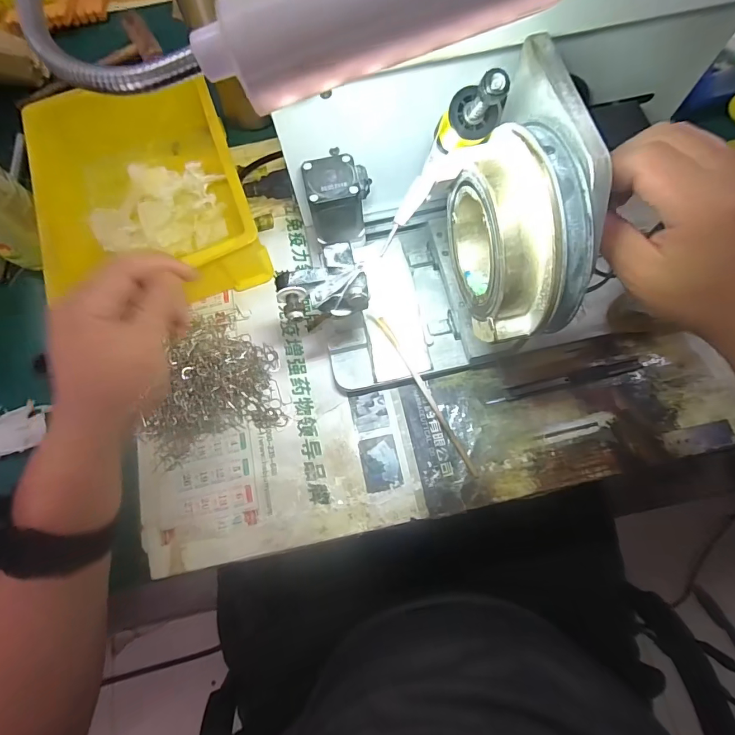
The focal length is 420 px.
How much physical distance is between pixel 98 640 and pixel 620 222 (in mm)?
442

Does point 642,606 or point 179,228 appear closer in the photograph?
point 179,228

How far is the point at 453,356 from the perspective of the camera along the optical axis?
0.37 metres

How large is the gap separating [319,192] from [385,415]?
0.19 m

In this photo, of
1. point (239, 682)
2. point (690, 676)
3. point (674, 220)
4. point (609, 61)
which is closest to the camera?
point (674, 220)

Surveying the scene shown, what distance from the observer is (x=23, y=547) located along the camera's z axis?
26.4 cm

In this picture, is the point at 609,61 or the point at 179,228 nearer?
the point at 609,61

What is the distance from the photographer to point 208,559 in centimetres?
34.2

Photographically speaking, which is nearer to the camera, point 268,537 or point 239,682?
point 268,537

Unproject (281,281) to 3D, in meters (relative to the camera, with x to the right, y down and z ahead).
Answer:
(-0.056, -0.056, 0.271)

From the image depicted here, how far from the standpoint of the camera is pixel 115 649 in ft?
3.08

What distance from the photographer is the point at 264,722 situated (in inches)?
18.37

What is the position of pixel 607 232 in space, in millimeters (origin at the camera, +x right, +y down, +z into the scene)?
(141, -79, 243)

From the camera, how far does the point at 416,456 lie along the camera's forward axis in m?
0.36

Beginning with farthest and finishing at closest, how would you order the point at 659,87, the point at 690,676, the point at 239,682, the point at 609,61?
the point at 239,682 → the point at 690,676 → the point at 659,87 → the point at 609,61

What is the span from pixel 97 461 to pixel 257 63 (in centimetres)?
28.4

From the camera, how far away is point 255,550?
341mm

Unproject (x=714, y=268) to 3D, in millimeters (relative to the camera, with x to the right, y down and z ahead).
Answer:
(174, -50, 208)

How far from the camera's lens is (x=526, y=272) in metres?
0.22

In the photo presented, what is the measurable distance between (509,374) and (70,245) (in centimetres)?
41.7

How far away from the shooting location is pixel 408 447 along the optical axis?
36.2cm

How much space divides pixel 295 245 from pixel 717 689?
0.60m

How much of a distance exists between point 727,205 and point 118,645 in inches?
49.50
